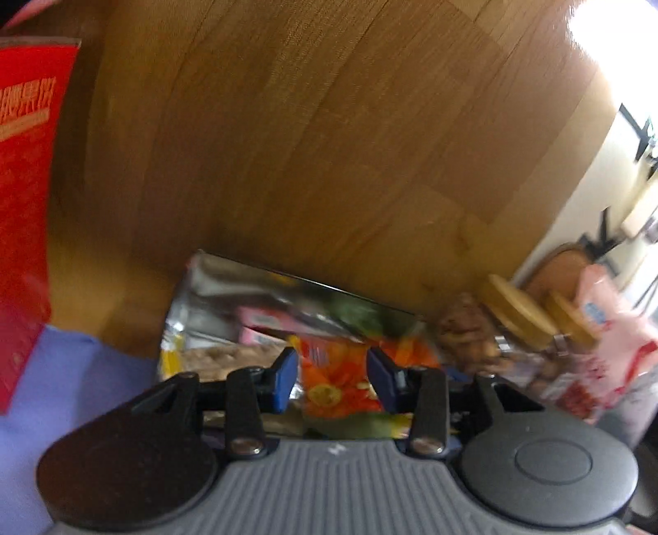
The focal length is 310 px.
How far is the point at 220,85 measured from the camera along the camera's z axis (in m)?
0.144

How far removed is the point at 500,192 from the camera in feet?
0.738

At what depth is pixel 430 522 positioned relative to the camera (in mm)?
37

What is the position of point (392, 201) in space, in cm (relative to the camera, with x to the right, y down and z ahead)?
(4.1, -6.0, 21.7)

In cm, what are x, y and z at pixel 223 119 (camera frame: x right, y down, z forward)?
(-6.9, -9.9, 15.9)

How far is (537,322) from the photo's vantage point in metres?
0.222

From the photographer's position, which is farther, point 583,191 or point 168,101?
point 583,191

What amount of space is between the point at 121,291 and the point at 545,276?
1.386 feet

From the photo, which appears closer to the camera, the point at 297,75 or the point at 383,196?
the point at 297,75

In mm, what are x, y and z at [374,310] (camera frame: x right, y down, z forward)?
(32, 22, 251)

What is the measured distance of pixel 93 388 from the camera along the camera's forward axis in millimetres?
145

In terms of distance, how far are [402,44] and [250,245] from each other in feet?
0.572

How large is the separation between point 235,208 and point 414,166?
12.8 centimetres

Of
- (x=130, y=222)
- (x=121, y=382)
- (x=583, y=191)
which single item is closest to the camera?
(x=121, y=382)

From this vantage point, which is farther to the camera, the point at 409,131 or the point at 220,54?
the point at 409,131

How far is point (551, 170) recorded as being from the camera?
0.216 m

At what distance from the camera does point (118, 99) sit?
130mm

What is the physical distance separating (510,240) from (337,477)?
0.285 metres

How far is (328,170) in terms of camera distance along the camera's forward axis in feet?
0.635

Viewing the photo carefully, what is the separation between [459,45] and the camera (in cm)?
14.3

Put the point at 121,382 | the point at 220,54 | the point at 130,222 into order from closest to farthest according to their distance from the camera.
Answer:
the point at 220,54, the point at 121,382, the point at 130,222

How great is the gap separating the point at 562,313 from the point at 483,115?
0.706 ft

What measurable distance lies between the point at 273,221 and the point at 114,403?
168 millimetres
